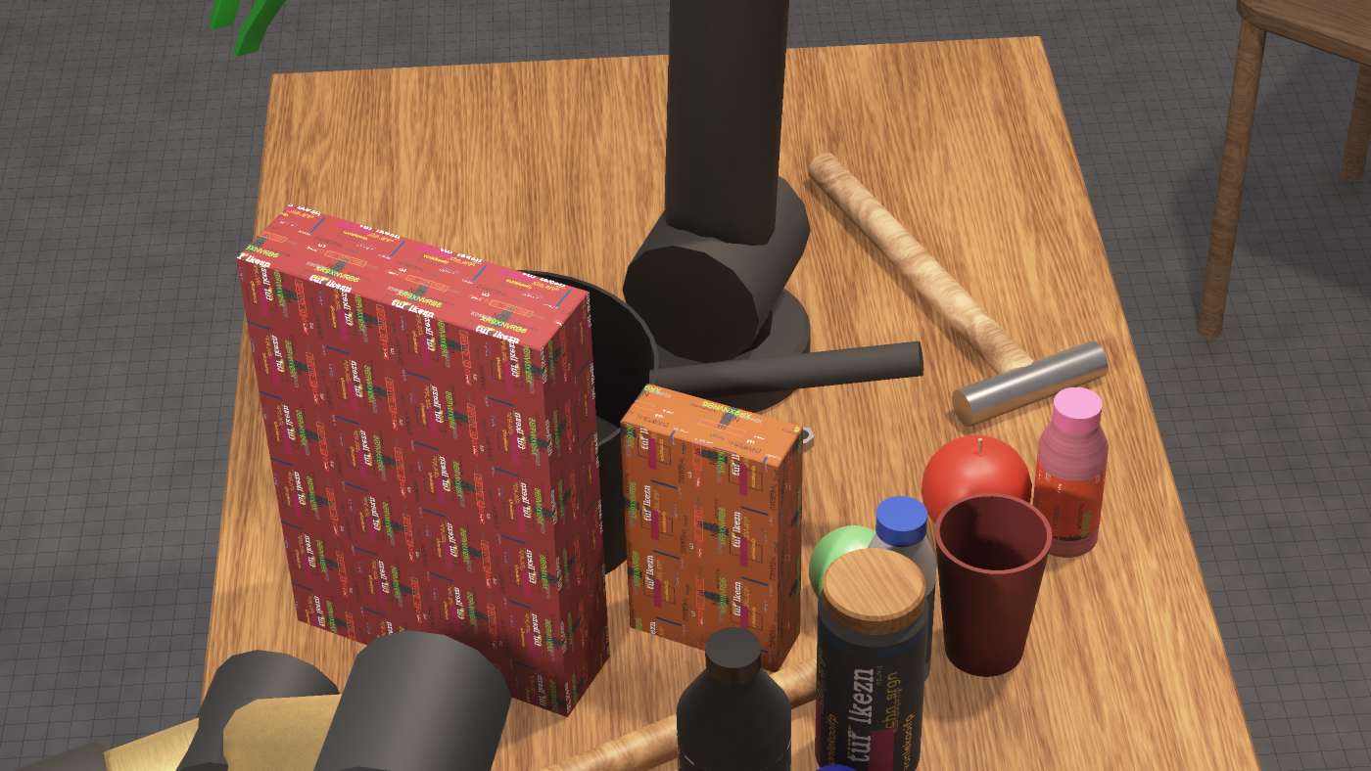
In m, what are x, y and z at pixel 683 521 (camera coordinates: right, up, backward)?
(-0.001, -0.082, -1.530)

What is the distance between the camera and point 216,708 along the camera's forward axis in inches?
49.68

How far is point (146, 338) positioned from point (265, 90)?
1.714 feet

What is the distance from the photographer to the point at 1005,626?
154.1 centimetres

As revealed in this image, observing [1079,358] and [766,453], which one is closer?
[766,453]

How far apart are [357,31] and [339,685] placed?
6.802 feet

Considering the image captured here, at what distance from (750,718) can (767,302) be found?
0.407 meters

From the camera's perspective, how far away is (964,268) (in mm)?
1883

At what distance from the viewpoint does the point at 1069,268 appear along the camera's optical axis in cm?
188.1

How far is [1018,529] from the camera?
1.559 meters

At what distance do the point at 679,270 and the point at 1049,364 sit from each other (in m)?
0.269

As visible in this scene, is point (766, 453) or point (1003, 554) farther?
point (1003, 554)

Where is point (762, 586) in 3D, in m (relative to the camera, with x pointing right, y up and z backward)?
(0.046, -0.121, -1.536)

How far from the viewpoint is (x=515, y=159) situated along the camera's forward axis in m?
1.998

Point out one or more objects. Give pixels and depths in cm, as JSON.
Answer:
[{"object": "box", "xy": [432, 447], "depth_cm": 145.7}]

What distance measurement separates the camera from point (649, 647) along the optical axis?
1600 millimetres

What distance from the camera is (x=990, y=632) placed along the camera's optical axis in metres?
1.543
